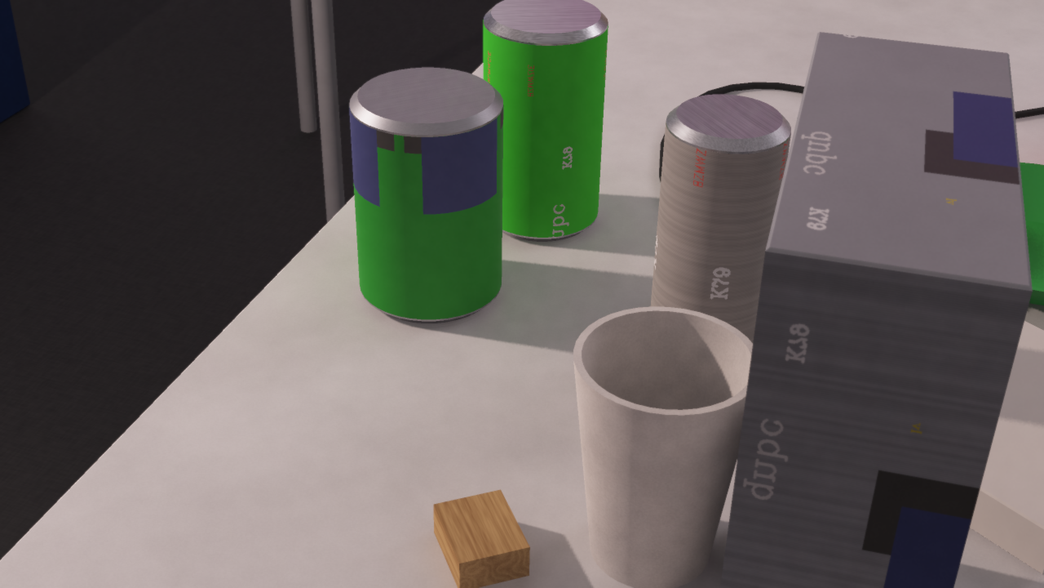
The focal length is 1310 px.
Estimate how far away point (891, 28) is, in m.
1.02
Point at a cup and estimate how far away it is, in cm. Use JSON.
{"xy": [658, 452], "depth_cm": 46.1}
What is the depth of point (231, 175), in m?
2.13
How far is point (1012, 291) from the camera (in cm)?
29.8
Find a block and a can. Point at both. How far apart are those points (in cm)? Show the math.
Block: pixel (481, 540), depth ≈ 50.8 cm
Can: pixel (548, 113), depth ≈ 68.7 cm
Gap in the image plane ≈ 19.2 cm
Depth gap = 68.7 − 50.8 = 17.9 cm
Distance = √(gap in the image plane² + depth gap²) = √(19.2² + 17.9²) = 26.2 cm
